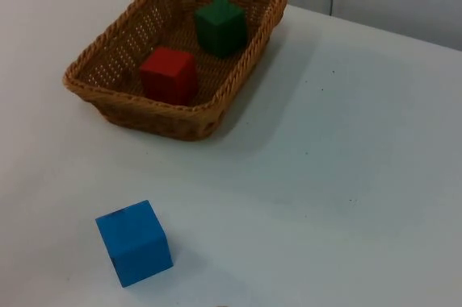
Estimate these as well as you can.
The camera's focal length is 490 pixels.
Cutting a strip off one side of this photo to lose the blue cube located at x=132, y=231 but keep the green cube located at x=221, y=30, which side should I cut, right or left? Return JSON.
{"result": "left"}
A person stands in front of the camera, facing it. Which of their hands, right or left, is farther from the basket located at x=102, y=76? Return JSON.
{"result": "left"}
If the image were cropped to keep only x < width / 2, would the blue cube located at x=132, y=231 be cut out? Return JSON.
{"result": "no"}
